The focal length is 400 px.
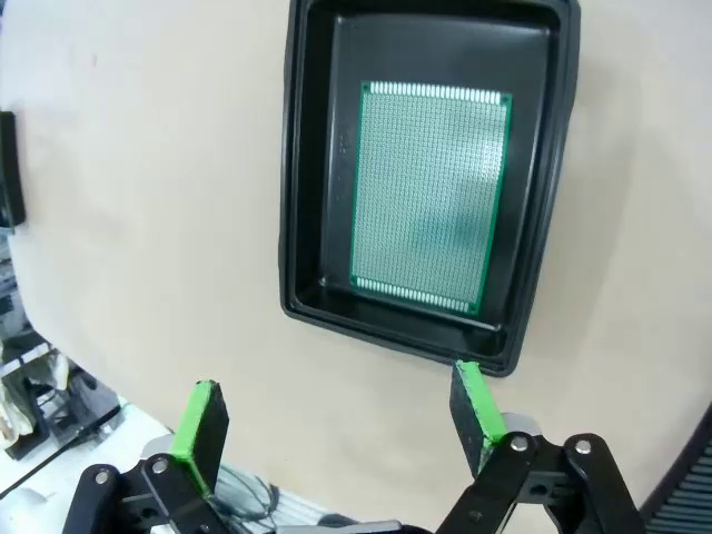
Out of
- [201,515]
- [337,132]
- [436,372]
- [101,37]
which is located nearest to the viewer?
[201,515]

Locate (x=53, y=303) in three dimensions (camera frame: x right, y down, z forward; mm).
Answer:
(-434, 39, 460)

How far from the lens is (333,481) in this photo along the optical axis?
324mm

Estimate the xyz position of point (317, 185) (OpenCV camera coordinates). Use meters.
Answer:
(-0.023, -0.051, 0.222)

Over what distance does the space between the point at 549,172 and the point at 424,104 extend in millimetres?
75

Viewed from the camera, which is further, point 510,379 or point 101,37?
point 101,37

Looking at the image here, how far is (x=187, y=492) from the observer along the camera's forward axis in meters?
0.08

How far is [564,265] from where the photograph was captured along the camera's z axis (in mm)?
191

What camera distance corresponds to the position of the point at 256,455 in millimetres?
358

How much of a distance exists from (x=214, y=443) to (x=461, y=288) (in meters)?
0.15

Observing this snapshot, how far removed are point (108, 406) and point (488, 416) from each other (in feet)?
10.38

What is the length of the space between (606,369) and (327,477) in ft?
0.81

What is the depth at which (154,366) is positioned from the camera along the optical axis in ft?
1.25

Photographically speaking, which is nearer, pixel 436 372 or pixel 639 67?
pixel 639 67

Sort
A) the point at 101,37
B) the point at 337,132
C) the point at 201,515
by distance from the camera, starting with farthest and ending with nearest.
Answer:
1. the point at 101,37
2. the point at 337,132
3. the point at 201,515

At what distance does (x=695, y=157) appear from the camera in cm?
14.2

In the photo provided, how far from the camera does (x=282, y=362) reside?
0.30 meters

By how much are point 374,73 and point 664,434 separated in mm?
280

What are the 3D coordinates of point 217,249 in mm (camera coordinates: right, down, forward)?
(-104, -19, 285)

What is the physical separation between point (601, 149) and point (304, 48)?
15.5cm

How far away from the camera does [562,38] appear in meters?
0.13

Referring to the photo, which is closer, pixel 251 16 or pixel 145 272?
pixel 251 16

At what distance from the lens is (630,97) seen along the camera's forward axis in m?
0.15
